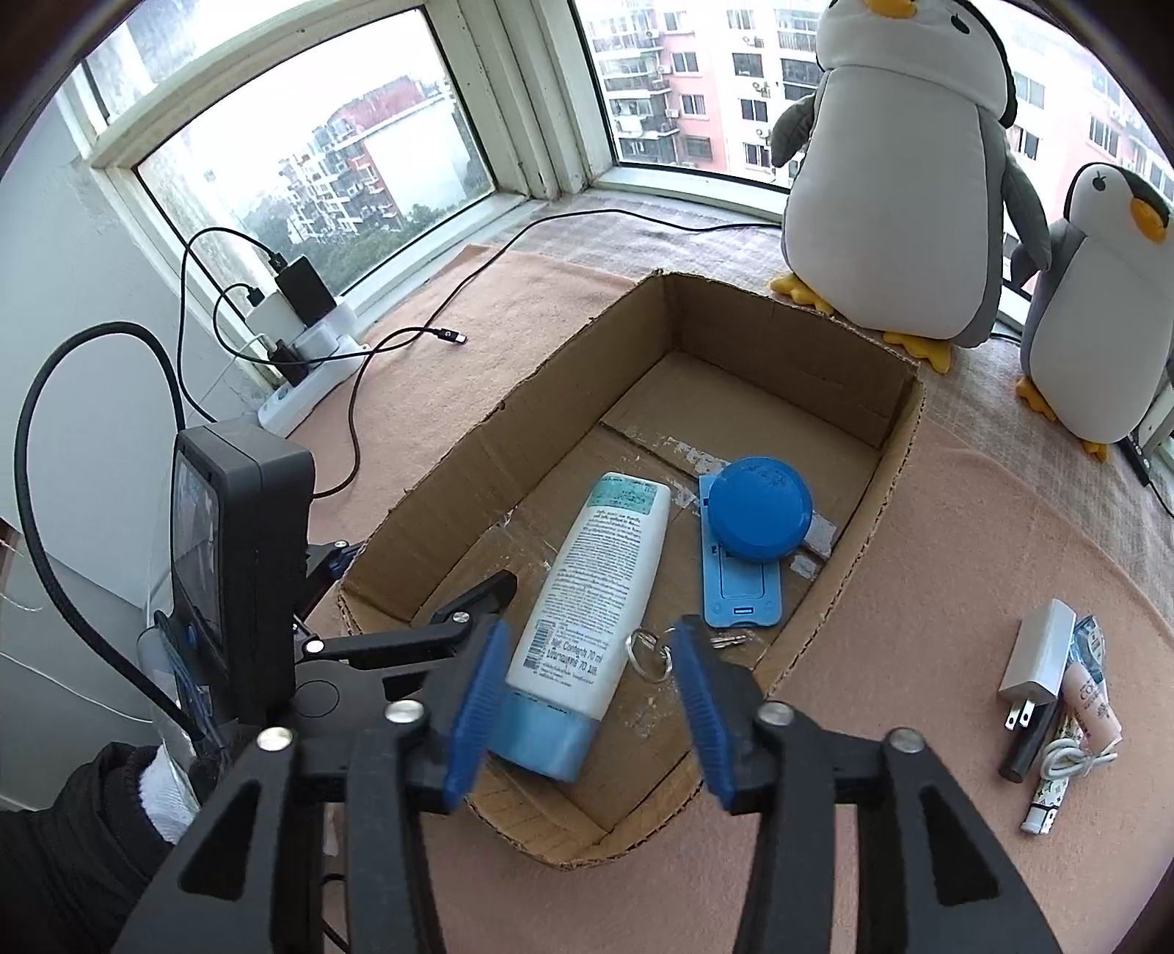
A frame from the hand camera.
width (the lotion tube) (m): 0.04
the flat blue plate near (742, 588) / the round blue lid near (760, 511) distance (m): 0.04
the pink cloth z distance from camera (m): 0.18
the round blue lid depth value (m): 0.19
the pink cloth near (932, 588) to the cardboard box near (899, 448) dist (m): 0.08
